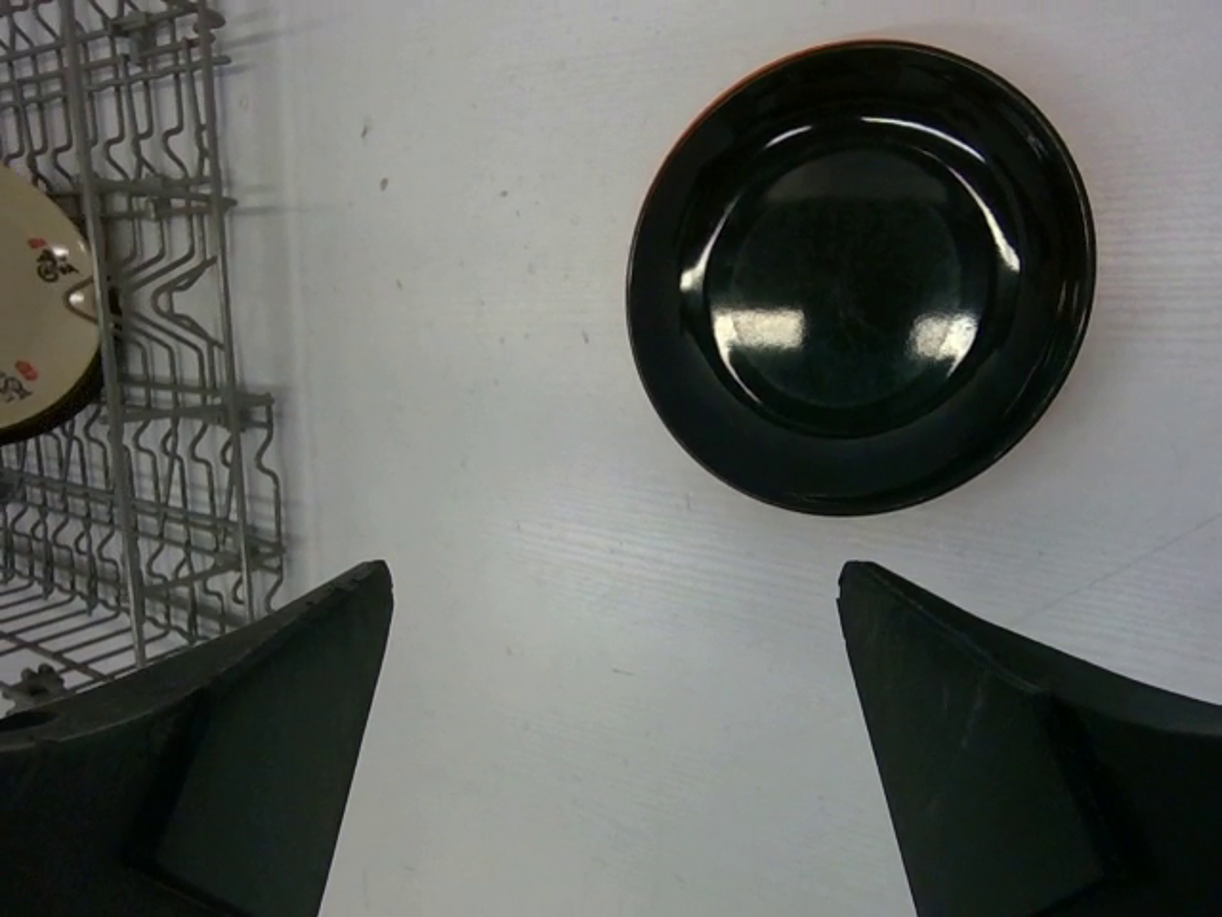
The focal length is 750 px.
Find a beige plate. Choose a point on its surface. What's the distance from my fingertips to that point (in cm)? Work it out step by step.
Where the fingertips would meet: at (610, 582), depth ≈ 14.9 cm
Beige plate: at (35, 306), depth ≈ 42.8 cm
Ahead = object depth - fingertip depth = 42.8 - 14.9 = 27.9 cm
Right of the fingertips ≈ -33.6 cm
Down from the fingertips ≈ -11.4 cm
Total distance = sqrt(ahead^2 + right^2 + down^2) = sqrt(27.9^2 + (-33.6)^2 + (-11.4)^2) = 45.1 cm
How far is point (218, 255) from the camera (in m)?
0.410
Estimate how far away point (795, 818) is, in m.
0.303
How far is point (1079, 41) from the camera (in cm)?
21.9
